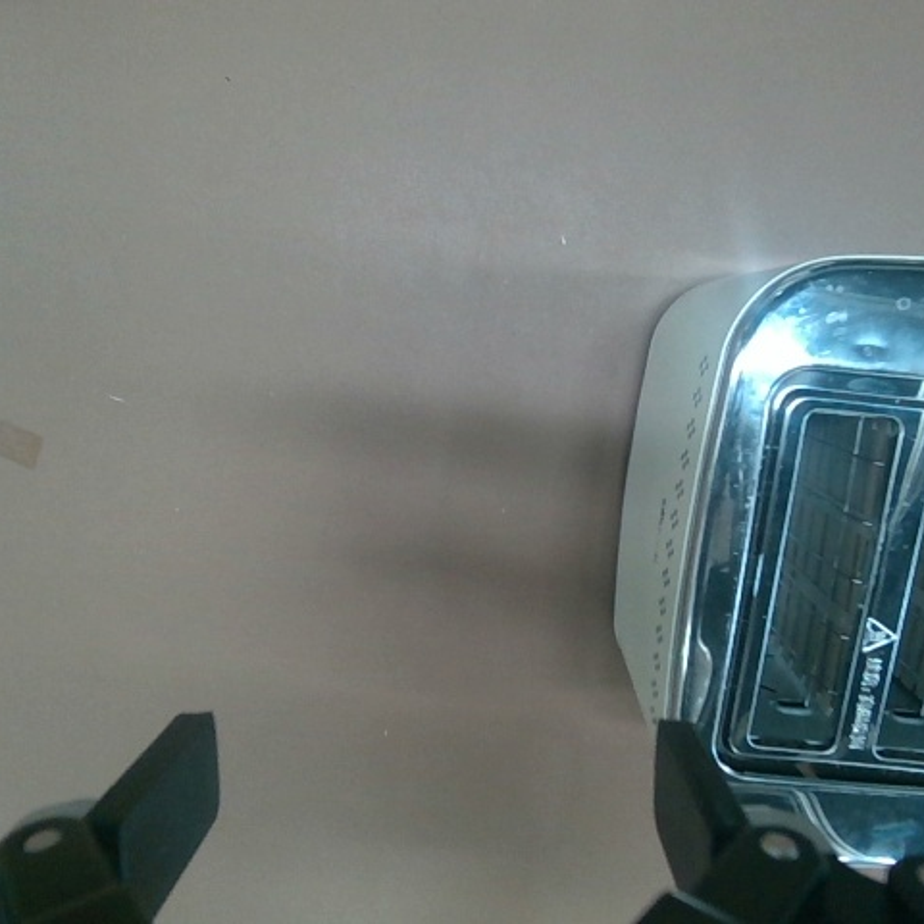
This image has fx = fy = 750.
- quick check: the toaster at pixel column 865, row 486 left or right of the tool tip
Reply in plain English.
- That's right.
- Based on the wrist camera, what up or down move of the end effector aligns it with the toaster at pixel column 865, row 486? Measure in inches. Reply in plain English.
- Go 1.4 inches up.
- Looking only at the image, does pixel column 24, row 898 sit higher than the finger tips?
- No.
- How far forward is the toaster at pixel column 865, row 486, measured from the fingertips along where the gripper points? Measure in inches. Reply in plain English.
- Close to 5.4 inches.
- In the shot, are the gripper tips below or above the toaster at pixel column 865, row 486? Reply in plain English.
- In the shot, the gripper tips are below the toaster at pixel column 865, row 486.
